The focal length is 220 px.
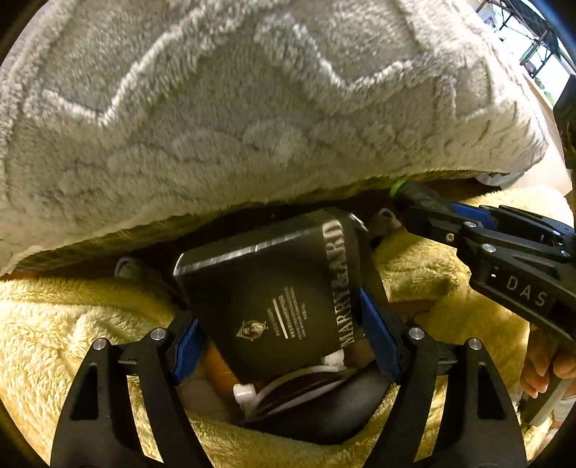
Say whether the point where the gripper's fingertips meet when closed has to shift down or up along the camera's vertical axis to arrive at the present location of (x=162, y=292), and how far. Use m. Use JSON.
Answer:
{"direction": "down", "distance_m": 0.057}

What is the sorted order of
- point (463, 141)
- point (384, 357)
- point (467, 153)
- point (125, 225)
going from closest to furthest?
point (384, 357)
point (125, 225)
point (463, 141)
point (467, 153)

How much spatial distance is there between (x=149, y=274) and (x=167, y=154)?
1.156 feet

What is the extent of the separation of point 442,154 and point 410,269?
0.224 meters

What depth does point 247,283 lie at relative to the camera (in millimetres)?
74

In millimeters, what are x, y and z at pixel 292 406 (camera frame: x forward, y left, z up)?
(234, -6, -240)

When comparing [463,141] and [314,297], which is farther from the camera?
[463,141]

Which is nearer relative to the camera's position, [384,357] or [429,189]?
[384,357]

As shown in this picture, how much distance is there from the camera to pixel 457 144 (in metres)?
0.138

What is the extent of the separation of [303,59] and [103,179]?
9.4 cm

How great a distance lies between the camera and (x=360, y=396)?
204 millimetres

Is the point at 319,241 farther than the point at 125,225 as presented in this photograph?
No

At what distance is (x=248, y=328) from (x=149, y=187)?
0.255 ft

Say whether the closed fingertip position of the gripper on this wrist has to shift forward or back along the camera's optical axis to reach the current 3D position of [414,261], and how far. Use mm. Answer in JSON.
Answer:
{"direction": "forward", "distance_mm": 186}

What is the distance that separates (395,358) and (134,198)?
13.2 cm

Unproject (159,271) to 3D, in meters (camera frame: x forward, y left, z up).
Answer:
(0.369, 0.247, -0.077)

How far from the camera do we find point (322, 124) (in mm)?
91

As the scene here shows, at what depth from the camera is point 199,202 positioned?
11.6 centimetres

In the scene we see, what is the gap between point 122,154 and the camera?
0.066m

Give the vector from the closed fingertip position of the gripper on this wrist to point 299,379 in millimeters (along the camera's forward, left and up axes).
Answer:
(188, -19, -216)

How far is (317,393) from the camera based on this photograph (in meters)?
0.242

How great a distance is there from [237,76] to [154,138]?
3.8 centimetres

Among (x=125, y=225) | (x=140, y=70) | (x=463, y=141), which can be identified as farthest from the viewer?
(x=463, y=141)

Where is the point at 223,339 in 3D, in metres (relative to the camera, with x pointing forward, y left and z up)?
(0.079, 0.026, -0.043)

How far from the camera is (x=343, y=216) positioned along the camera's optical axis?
7.7 cm

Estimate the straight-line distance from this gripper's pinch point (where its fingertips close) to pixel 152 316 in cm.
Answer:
19.8

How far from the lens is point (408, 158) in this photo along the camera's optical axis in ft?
0.465
